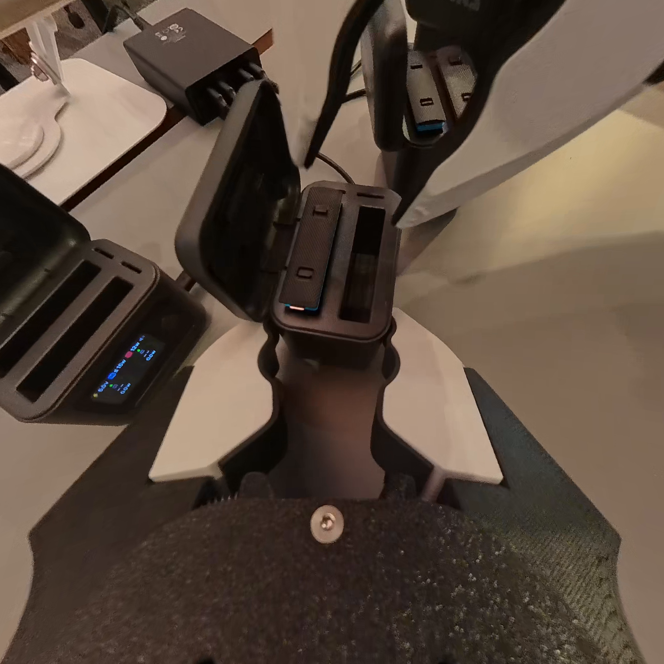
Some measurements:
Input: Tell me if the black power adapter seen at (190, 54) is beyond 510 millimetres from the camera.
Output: no
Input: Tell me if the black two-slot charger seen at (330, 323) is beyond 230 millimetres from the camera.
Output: no
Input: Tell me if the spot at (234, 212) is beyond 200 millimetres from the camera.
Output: no
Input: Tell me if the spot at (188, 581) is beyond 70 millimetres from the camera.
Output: no
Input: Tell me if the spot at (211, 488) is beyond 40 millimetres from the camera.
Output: yes
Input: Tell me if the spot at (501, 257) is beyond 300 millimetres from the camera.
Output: no
